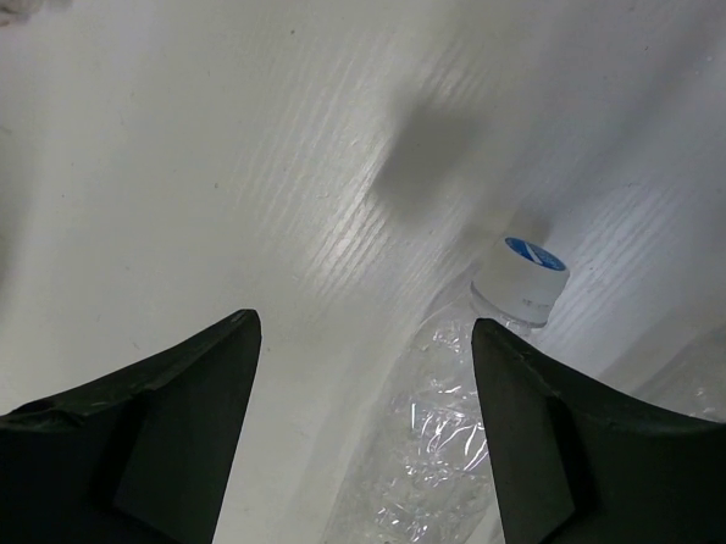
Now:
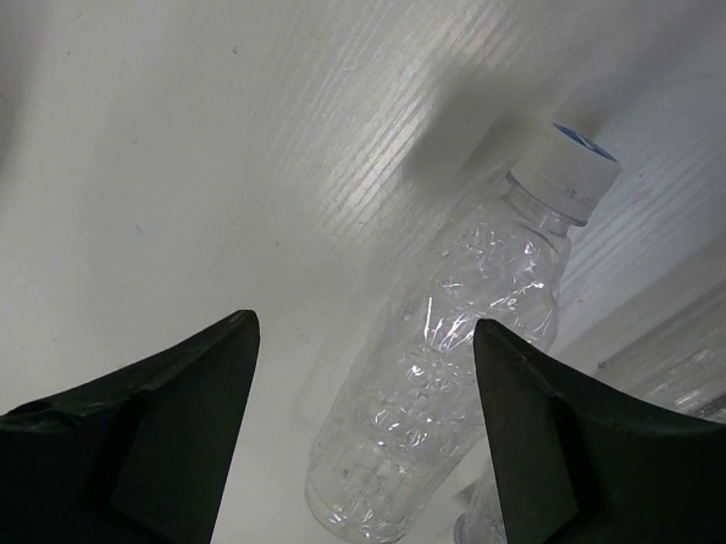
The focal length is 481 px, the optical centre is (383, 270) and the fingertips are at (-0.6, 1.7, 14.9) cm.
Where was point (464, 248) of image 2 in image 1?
[442, 342]
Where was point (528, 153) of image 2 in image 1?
[486, 264]
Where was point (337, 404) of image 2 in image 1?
[338, 502]
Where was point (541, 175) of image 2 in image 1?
[500, 284]
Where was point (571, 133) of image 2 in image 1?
[521, 247]
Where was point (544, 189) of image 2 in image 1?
[503, 300]
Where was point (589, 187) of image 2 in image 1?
[543, 296]
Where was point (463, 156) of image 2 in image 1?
[432, 260]
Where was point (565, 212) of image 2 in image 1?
[524, 319]
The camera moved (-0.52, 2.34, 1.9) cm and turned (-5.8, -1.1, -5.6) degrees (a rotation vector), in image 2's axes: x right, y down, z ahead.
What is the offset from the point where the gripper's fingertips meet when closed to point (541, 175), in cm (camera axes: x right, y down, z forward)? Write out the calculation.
In image 1: (500, 284)
Lens distortion: small
With the camera's turn undone = (500, 284) rotated by (5.8, 1.1, 5.6) degrees = (510, 247)
Disparity in y = 247 - 175 = 72 px
Pixels from centre = 247 - 270 = -23 px
Depth = (focal length · move down - pixels from centre · move ahead) / disparity = (481 · 2.34 - (-23) · 1.9) / 72 = (1125.54 - (-43.7)) / 72 = 1169.24 / 72 = 16.2 cm
Right of the camera = (x - centre x) · depth / focal length = (541 - 383) · 16.2 / 481 = 5.3 cm
Down from the camera = (y - centre y) · depth / focal length = (175 - 270) · 16.2 / 481 = -3.2 cm
From the fingertips = (right, down, depth) - fingertips = (5.3, -3.2, 16.2) - (-0.6, 1.7, 14.9) = (5.9, -4.9, 1.3) cm
Would closing now pinch that exact spot? no
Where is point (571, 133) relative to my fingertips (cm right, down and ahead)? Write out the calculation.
In image 1: (521, 247)
Lens distortion: small
With the camera's turn undone = (521, 247) rotated by (5.8, 1.1, 5.6) degrees = (536, 212)
Disparity in y = 212 - 133 = 79 px
Pixels from centre = 212 - 270 = -58 px
Depth = (focal length · move down - pixels from centre · move ahead) / disparity = (481 · 2.34 - (-58) · 1.9) / 79 = (1125.54 - (-110.2)) / 79 = 1235.74 / 79 = 15.6 cm
Right of the camera = (x - centre x) · depth / focal length = (571 - 383) · 15.6 / 481 = 6.1 cm
Down from the camera = (y - centre y) · depth / focal length = (133 - 270) · 15.6 / 481 = -4.4 cm
From the fingertips = (right, down, depth) - fingertips = (6.1, -4.4, 15.6) - (-0.6, 1.7, 14.9) = (6.7, -6.1, 0.7) cm
Would closing now pinch that exact spot? no
